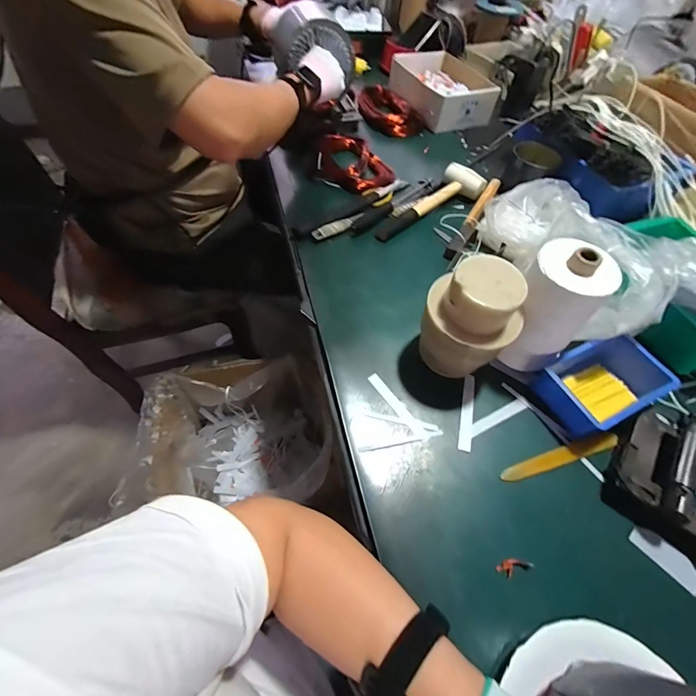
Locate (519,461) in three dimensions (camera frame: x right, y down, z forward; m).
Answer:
(0.214, 0.141, 0.436)

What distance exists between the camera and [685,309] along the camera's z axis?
1.626 ft

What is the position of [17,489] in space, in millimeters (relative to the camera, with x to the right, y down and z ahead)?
(-1078, 461, 1142)

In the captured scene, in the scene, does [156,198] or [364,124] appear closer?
[156,198]

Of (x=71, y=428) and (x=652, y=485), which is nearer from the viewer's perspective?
(x=652, y=485)

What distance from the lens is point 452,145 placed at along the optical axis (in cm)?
88.4

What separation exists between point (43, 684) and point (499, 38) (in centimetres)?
165.5

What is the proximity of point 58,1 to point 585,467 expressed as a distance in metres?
0.933

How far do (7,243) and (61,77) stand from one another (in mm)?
365

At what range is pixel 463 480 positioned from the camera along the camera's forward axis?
0.415 meters

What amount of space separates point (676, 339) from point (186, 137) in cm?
77.1

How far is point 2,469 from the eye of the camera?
1161mm

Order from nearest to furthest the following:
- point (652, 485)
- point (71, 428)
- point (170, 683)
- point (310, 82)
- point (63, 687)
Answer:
point (63, 687) < point (170, 683) < point (652, 485) < point (310, 82) < point (71, 428)

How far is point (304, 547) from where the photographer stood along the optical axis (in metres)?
0.291

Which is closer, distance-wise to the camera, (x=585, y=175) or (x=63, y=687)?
(x=63, y=687)

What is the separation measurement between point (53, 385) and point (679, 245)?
6.201ft

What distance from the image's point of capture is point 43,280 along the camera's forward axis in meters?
0.841

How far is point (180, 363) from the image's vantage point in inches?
46.36

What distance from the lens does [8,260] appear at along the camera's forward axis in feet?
2.430

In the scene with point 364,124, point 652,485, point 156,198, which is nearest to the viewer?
point 652,485

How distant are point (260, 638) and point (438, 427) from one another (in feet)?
1.043

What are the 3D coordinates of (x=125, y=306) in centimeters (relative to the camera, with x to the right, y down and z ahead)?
(-52.1, -9.7, 81.9)

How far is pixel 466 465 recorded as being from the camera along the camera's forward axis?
426 mm
